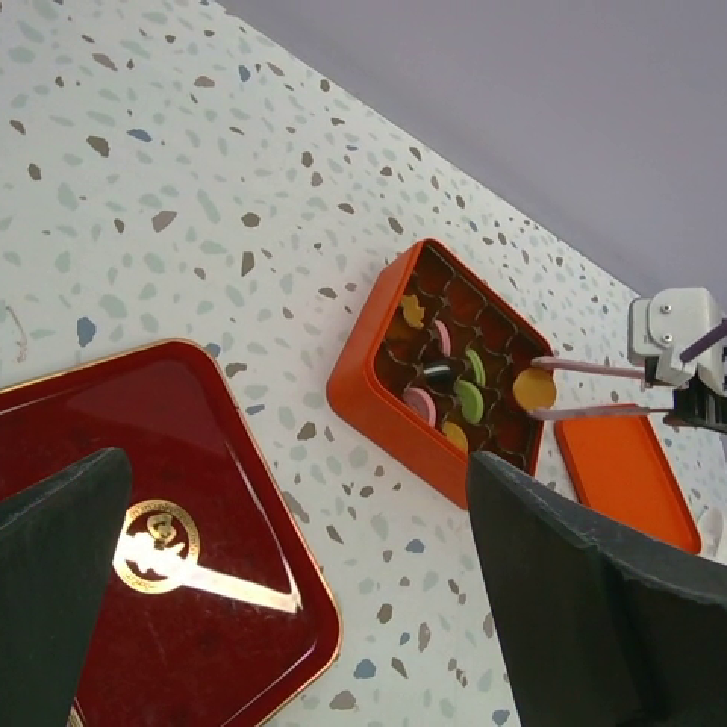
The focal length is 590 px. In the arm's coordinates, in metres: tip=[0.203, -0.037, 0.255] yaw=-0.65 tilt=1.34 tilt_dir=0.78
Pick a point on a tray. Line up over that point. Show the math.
Tray: at (220, 624)
Where the gripper would land: (85, 574)
Gap right in the picture ≈ 0.084 m
Gap up in the picture ≈ -0.025 m
Picture right, in the arm's axes = (cos(yaw), sin(yaw)) = (cos(-0.65), sin(-0.65)) = (0.796, -0.605)
Picture up, in the arm's axes = (-sin(yaw), cos(yaw)) = (0.605, 0.796)
Move = gap right × picture right + gap up × picture up = 0.084 × (0.796, -0.605) + (-0.025) × (0.605, 0.796) = (0.052, -0.071) m
Goal = tip + move = (0.203, -0.037) + (0.052, -0.071) = (0.255, -0.108) m
Distance to move = √(0.052² + (-0.071)²) = 0.088 m
Lined up before moving (within 0.02 m)? 0.088 ≥ 0.02, so no
